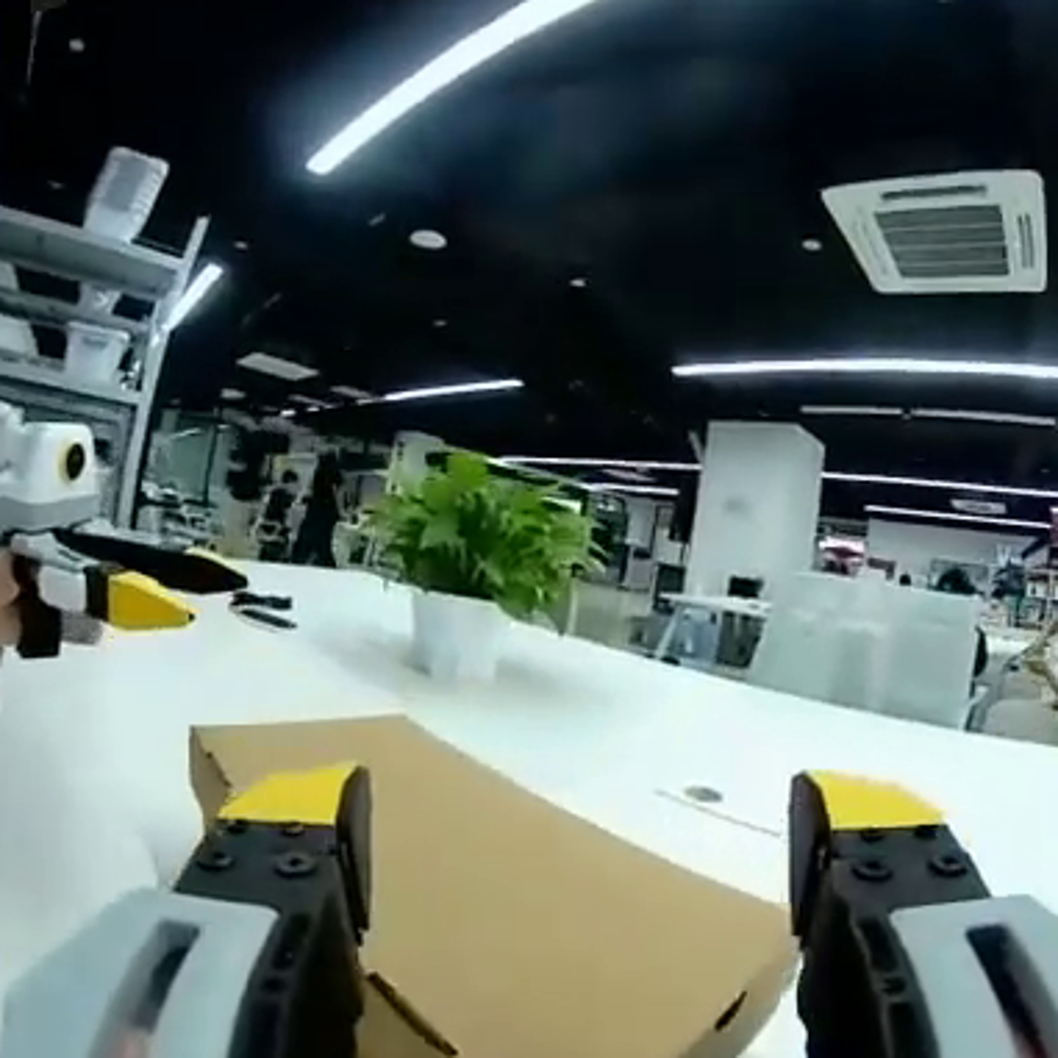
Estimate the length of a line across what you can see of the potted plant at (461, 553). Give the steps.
Physical size ≈ 27.5 cm
Opposite edges: (396, 492), (528, 615)
Size in the image = √((528 − 396)² + (615 − 492)²) = 180 px
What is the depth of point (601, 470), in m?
5.539
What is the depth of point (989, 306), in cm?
239.8
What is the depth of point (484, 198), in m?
2.660
